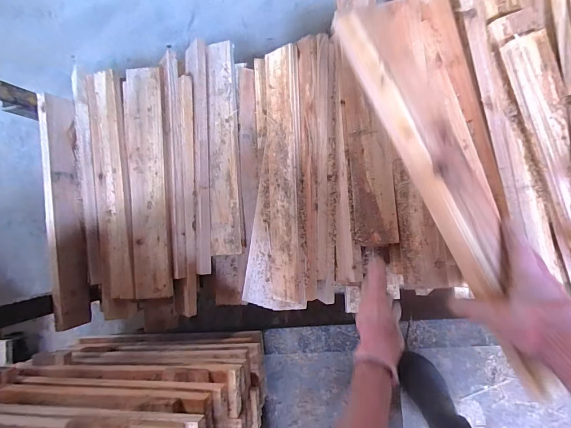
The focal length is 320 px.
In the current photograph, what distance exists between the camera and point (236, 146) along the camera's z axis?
0.710m

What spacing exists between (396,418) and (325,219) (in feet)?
1.711

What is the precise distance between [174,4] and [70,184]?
69.8 centimetres

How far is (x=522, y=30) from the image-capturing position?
1.581 feet

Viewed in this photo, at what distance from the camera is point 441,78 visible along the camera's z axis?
1.757 feet

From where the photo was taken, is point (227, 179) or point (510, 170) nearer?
point (510, 170)

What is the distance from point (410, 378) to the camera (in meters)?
0.764

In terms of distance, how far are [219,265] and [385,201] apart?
390 mm

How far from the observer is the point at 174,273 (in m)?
0.693

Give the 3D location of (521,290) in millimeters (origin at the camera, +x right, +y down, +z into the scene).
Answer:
(260, 84, 337)

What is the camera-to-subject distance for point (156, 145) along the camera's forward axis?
0.703 metres

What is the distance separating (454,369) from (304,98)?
0.747 meters

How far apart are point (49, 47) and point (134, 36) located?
285mm

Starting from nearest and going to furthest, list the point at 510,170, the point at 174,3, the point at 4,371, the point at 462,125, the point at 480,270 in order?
1. the point at 480,270
2. the point at 510,170
3. the point at 462,125
4. the point at 4,371
5. the point at 174,3

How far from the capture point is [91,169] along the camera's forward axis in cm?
75.3

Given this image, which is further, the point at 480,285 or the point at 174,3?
the point at 174,3

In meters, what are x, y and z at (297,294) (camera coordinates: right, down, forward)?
(0.024, 0.153, 0.613)

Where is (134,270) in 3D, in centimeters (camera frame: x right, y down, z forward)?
(-31.0, 11.8, 69.3)

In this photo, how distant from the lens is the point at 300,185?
2.021ft

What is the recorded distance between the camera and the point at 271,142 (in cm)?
65.2

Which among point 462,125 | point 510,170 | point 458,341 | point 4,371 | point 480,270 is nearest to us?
point 480,270

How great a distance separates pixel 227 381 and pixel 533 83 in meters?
0.648

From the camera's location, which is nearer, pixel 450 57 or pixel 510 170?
pixel 510 170
